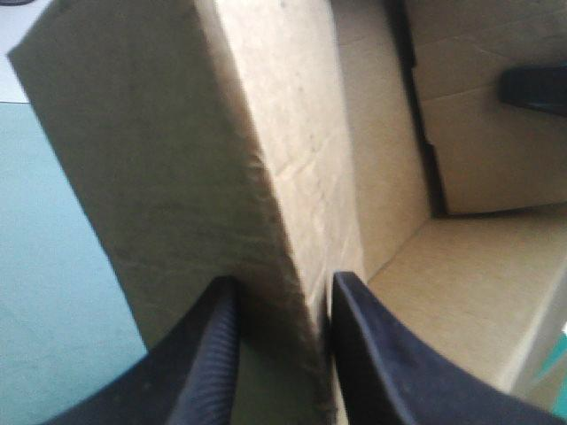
**Question:** How far apart are point (32,142) and point (274,341) in real space, point to point?
**Answer:** 510 millimeters

**Question:** Camera distance of point (108,224)?
**Answer:** 140 millimeters

**Question:** Which would the camera see as farther away: point (403,371) or point (265,244)?
**Answer:** point (265,244)

**Question:** So is point (274,341) further from the camera than 50 millimeters, would you say? (yes/no)
**Answer:** yes

**Question:** camera to point (32,142) longer than camera to point (139,111)? (yes/no)
**Answer:** yes

**Question:** Determine whether point (124,26) is located at a distance greater than 200 millimeters from the camera. (yes/no)
**Answer:** no

**Question:** Based on this photo, what's the distance between point (108,224) and point (265,244)?
**Answer:** 63 millimeters

